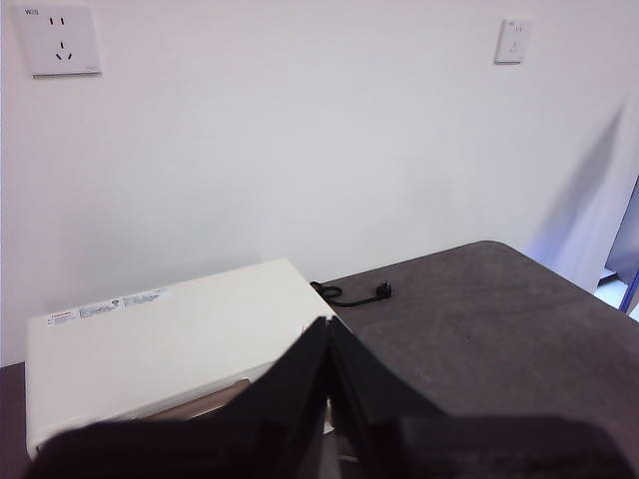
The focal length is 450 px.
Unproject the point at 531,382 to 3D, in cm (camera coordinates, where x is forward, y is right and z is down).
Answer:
(80.3, 36.0, 25.2)

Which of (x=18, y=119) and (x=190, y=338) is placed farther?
(x=18, y=119)

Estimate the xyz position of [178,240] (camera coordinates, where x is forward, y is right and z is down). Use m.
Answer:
(0.824, -0.271, 0.002)

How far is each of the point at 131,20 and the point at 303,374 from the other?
2.225 feet

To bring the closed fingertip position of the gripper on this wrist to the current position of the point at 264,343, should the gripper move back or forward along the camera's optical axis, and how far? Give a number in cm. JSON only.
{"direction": "forward", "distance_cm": 42.6}

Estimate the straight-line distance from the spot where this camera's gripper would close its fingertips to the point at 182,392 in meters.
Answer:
0.41

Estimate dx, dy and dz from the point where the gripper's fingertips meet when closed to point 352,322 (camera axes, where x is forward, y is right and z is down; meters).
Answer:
(0.800, 0.051, 0.139)

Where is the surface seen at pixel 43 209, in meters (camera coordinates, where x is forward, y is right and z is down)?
(0.691, -0.430, -0.047)

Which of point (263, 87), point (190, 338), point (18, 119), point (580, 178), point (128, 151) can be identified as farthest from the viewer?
point (580, 178)

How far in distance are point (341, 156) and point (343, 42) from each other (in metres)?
0.21

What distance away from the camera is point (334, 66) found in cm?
80.9

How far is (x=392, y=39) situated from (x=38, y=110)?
0.59 meters

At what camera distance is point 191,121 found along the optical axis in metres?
0.73

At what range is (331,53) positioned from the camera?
2.604 ft

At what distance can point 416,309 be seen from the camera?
0.97 m

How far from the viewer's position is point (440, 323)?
3.059 feet

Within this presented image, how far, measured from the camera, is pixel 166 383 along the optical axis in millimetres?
488

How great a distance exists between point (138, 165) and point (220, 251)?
230 millimetres

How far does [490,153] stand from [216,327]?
83.6 cm

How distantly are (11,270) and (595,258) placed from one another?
173.7 cm

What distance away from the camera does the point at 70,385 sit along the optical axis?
1.570 feet

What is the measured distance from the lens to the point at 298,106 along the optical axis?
0.81 metres

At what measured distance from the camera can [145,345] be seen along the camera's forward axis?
53.7 centimetres

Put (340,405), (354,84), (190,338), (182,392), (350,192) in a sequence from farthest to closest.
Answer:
(350,192), (354,84), (190,338), (182,392), (340,405)

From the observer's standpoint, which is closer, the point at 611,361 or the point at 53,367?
the point at 53,367

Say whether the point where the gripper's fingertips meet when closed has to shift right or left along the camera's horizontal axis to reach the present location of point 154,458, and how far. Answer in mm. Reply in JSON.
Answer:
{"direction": "left", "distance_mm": 21}

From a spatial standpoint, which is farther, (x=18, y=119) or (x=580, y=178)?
(x=580, y=178)
